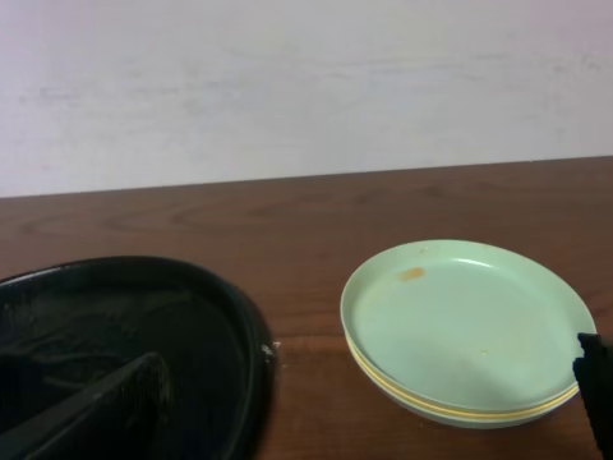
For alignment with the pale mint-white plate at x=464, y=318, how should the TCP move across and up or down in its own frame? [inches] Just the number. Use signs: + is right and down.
(3.2, 5.3)

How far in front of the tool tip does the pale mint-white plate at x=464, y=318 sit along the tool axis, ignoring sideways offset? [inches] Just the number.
8.0

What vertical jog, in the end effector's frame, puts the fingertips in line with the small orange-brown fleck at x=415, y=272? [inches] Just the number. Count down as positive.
4.9

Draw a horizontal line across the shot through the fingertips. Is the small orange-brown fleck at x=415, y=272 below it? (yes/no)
No

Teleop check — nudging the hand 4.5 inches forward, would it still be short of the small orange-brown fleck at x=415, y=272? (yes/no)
Yes

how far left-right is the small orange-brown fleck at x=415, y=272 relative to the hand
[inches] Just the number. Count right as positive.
1.8

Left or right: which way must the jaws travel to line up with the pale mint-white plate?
right

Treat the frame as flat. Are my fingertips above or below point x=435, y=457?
Above

